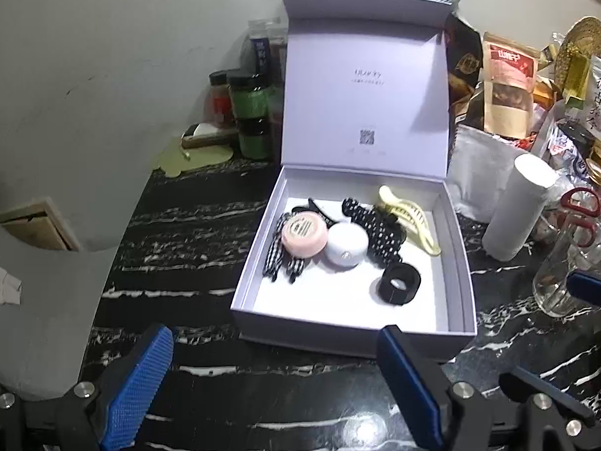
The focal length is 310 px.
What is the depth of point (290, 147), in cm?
39.6
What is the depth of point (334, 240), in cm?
33.0
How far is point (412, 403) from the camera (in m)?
0.076
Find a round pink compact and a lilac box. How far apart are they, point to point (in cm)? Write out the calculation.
Round pink compact: at (303, 238), depth ~ 32.2 cm
Lilac box: at (366, 78), depth ~ 34.9 cm
Difference across the image ~ 23.0 cm
Depth difference = 34.9 - 32.2 = 2.7 cm
Distance = sqrt(difference across the image**2 + depth difference**2) = sqrt(23.0**2 + 2.7**2) = 23.2 cm
